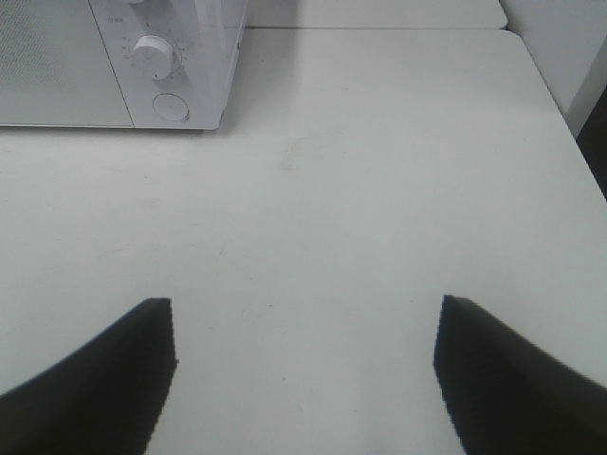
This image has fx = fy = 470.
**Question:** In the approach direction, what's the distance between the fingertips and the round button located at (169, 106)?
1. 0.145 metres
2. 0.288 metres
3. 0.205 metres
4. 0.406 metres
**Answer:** 4

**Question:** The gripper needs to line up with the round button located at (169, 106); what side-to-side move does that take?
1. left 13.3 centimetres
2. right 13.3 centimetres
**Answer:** 1

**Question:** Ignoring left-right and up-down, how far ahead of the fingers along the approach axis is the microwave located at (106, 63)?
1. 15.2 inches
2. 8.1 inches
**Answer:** 1

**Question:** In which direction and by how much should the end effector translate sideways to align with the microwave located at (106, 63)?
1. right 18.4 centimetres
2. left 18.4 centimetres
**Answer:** 2

